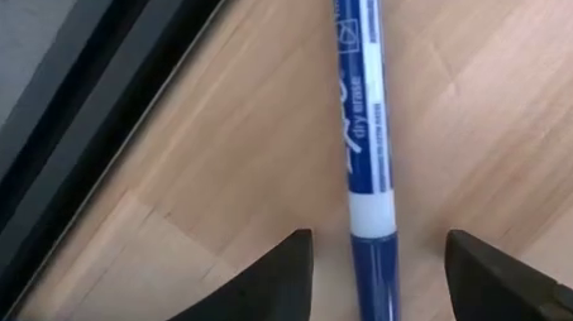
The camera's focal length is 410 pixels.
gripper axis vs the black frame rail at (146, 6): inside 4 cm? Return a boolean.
false
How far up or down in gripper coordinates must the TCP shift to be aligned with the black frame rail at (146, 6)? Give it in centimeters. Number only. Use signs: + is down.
-6
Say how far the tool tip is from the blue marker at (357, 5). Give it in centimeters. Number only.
6
